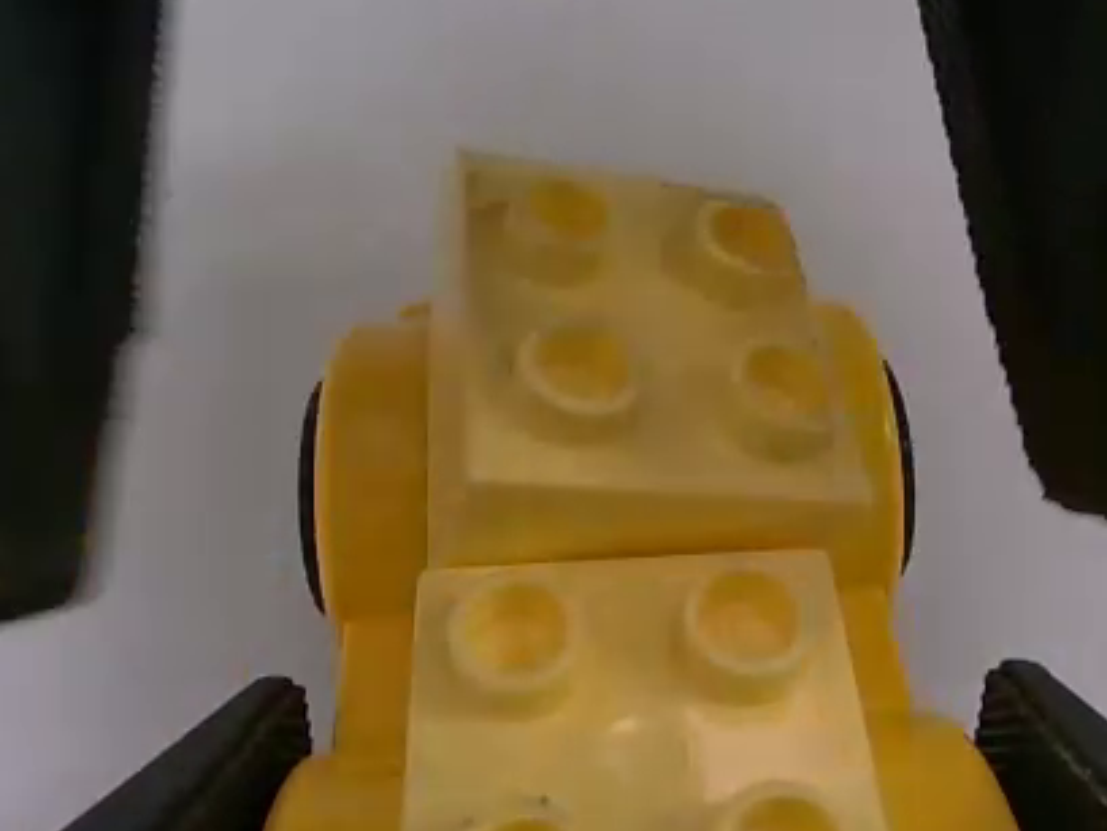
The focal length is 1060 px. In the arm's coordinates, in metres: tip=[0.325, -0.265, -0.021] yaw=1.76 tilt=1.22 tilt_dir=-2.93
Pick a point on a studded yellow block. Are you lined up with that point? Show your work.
Studded yellow block: pixel (637, 399)
Spot straight below the gripper: (645, 732)
Gap right in the image ≈ 0.001 m
Gap up in the image ≈ 0.016 m
Image right, in the arm's axes = (cos(yaw), sin(yaw)) = (cos(1.76), sin(1.76)) = (-0.188, 0.982)
Image up, in the arm's axes = (-sin(yaw), cos(yaw)) = (-0.982, -0.188)
Move = gap right × image right + gap up × image up = 0.001 × (-0.188, 0.982) + 0.016 × (-0.982, -0.188) = (-0.016, -0.002) m
Target = tip + move = (0.325, -0.265) + (-0.016, -0.002) = (0.309, -0.267) m
Distance to move = √((-0.016)² + (-0.002)²) = 0.016 m
Lined up (within 0.02 m)? 0.016 < 0.02, so yes
